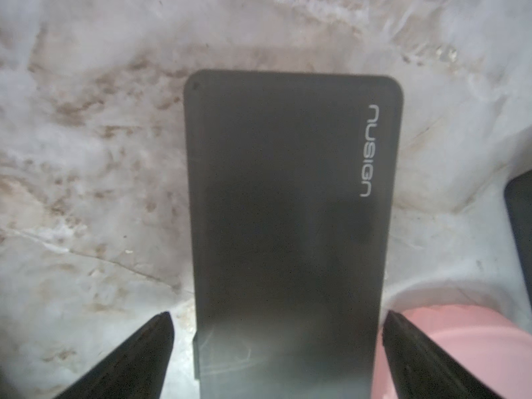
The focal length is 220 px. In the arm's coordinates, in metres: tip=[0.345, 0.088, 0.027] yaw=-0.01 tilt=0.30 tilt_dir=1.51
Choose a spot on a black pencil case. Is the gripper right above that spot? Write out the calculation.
Black pencil case: pixel (292, 207)
Spot straight below the gripper: (280, 325)
Error right in the image: about 0.002 m
Error up in the image: about 0.050 m
Image right, in the arm's axes = (cos(yaw), sin(yaw)) = (cos(-0.01), sin(-0.01)) = (1.000, -0.010)
Image up, in the arm's axes = (-sin(yaw), cos(yaw)) = (0.010, 1.000)
Move = error right * image right + error up * image up = 0.002 * (1.000, -0.010) + 0.050 * (0.010, 1.000) = (0.003, 0.050) m
Target = tip + move = (0.345, 0.088) + (0.003, 0.050) = (0.348, 0.138) m
Length of the move = sqrt(0.003^2 + 0.050^2) = 0.050 m
Lined up (within 0.02 m)? 0.050 >= 0.02, so no
